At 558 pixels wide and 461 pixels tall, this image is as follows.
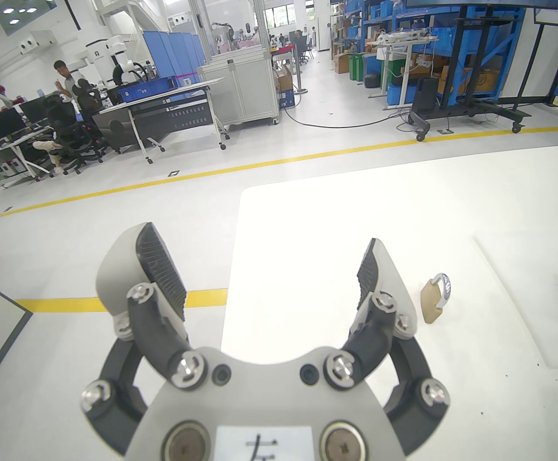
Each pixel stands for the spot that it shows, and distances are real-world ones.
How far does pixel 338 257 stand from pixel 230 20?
135.12 inches

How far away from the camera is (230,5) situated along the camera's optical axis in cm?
234.9

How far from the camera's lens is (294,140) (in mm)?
2438

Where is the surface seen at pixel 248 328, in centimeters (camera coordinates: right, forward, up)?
(-3.1, 28.6, -13.4)

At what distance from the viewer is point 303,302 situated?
0.30 metres

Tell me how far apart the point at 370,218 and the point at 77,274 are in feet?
6.72

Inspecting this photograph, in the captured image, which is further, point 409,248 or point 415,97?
point 415,97

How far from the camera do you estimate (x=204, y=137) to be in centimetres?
306.6

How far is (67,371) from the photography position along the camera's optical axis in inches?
40.04

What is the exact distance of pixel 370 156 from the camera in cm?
189.0

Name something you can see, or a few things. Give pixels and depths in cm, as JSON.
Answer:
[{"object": "small brass padlock", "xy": [434, 298], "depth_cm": 23.4}]

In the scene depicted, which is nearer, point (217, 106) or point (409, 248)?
point (409, 248)

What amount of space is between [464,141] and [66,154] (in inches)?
215.91

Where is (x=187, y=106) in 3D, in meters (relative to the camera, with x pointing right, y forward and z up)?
(-1.079, 2.622, 1.600)

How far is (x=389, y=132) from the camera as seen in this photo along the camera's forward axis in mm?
2152

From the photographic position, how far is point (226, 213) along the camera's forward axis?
5.580 ft

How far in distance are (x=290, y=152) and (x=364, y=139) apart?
77.4 centimetres

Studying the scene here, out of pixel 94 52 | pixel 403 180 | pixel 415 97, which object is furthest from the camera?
pixel 94 52
